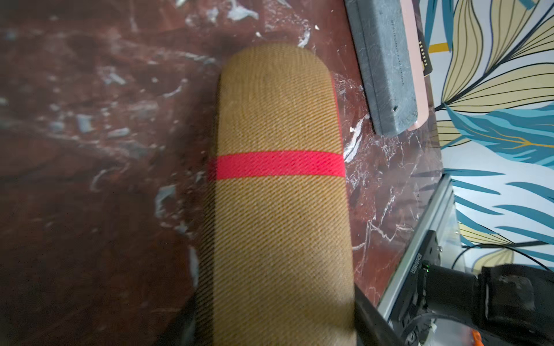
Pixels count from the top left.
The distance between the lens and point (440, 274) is 29.3 cm.
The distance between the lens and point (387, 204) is 26.8 cm.
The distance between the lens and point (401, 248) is 29.3 cm.
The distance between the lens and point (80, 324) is 8.1 cm.
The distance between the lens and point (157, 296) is 9.8 cm.
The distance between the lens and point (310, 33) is 17.9 cm.
